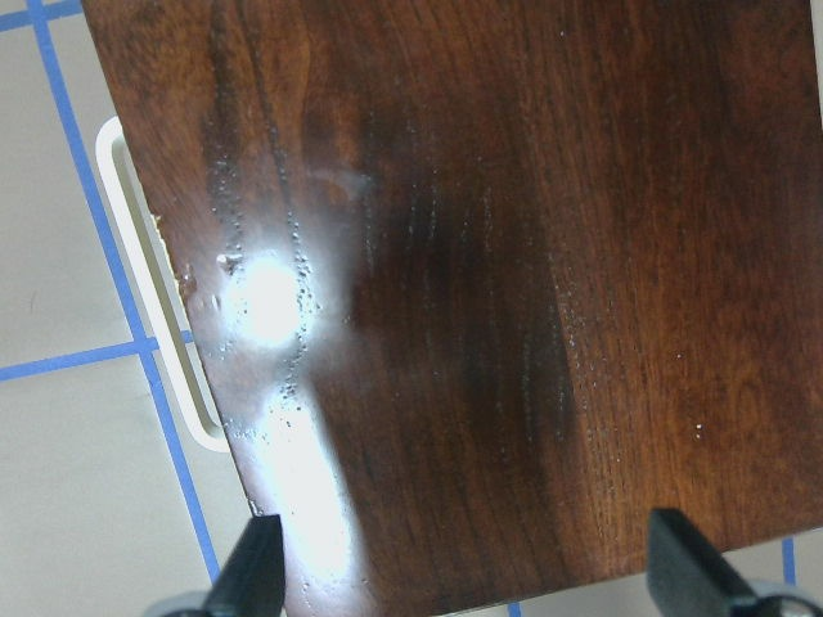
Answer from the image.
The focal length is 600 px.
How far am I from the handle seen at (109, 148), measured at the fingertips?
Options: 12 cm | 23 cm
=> 23 cm
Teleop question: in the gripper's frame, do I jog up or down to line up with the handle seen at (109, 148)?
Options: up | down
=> up
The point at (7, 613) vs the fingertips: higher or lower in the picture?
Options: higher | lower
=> lower
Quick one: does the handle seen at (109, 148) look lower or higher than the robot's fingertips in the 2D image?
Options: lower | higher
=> higher
